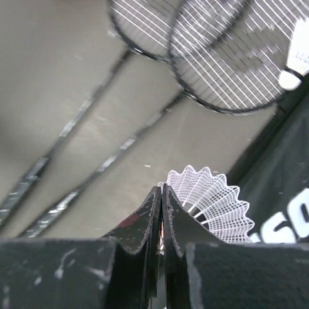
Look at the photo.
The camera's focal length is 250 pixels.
[request] Say the depth of pixel (212, 151).
[reply] ~36.3 cm.
[request] What's the depth of pixel (114, 23) in this frame?
[reply] ~39.3 cm.
[request] what depth is pixel (19, 58) at
[reply] ~43.0 cm.
[request] Estimate how far from the lens pixel (60, 101) is.
[reply] ~41.3 cm.
